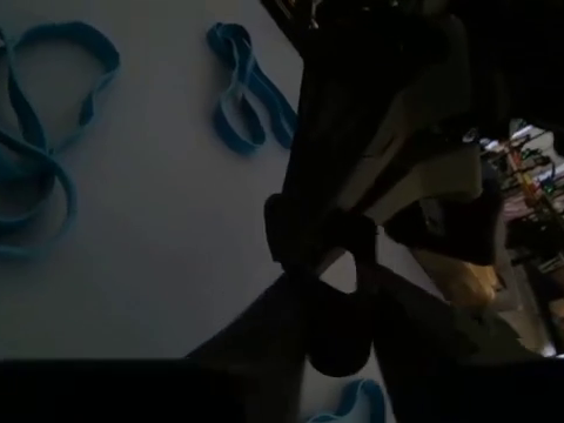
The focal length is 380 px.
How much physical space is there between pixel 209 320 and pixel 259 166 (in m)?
0.15

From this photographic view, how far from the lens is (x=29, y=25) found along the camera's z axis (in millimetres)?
231

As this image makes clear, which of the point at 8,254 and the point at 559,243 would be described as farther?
the point at 559,243

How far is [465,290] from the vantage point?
1.735 feet

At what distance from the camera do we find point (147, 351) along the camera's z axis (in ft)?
0.64

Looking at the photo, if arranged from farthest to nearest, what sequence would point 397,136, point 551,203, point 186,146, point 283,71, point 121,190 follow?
point 551,203 > point 283,71 > point 186,146 > point 121,190 > point 397,136

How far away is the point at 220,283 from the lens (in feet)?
0.82

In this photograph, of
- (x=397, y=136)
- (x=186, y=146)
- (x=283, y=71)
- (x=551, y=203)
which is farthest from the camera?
(x=551, y=203)

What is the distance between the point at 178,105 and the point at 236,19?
0.653ft

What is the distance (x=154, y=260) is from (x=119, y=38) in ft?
0.56

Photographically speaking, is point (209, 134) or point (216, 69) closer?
point (209, 134)

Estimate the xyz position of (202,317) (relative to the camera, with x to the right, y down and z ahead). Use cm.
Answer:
(-4.6, 6.2, 22.7)

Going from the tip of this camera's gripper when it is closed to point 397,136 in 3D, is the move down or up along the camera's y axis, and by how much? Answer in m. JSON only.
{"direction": "up", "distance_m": 0.043}

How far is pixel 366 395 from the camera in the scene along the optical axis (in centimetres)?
30.5

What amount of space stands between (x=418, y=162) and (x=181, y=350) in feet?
0.51

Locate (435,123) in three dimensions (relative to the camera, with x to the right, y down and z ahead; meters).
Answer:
(0.056, -0.032, 0.137)

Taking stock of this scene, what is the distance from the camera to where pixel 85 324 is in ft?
0.59

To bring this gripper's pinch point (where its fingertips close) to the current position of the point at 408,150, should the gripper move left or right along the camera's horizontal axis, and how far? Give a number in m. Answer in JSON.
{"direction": "right", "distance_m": 0.028}

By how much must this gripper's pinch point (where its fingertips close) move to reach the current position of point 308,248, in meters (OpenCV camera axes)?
(-0.009, -0.008, 0.002)

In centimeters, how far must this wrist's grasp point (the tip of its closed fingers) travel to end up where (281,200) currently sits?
3.1

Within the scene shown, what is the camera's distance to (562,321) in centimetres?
422.6

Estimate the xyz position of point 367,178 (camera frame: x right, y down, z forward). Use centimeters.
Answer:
(2.6, -1.0, 11.7)

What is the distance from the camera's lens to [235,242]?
27.6 cm

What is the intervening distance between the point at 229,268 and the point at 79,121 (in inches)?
4.96

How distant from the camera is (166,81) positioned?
299 millimetres

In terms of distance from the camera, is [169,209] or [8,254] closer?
[8,254]
